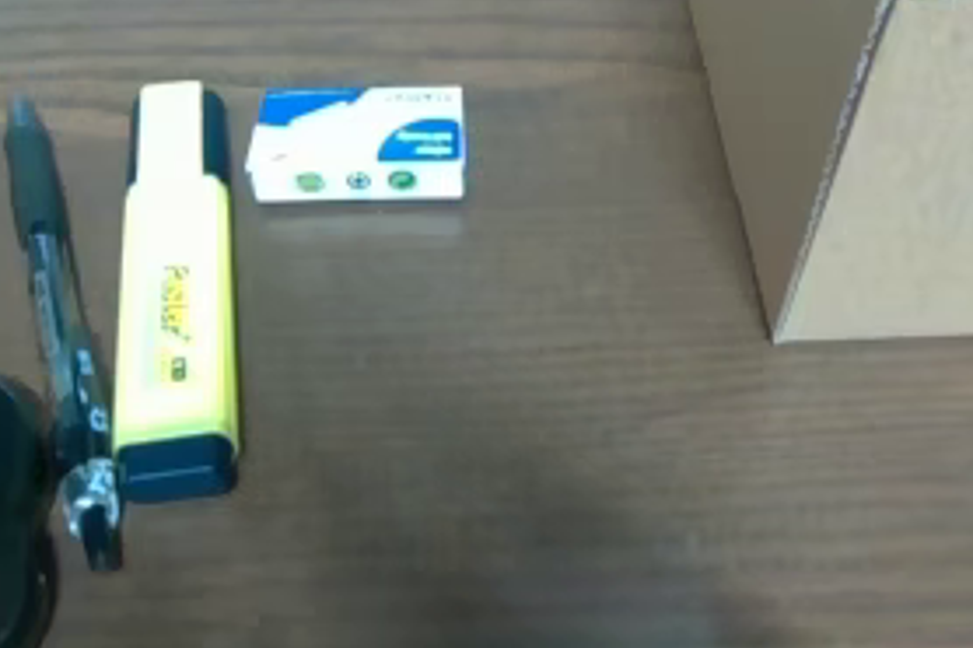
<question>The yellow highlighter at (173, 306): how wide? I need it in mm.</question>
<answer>25</answer>
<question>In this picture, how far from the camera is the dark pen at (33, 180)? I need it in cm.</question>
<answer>28.3</answer>
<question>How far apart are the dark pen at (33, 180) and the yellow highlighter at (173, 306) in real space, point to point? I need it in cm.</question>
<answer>6.3</answer>
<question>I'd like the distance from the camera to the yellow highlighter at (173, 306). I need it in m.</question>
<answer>0.249</answer>
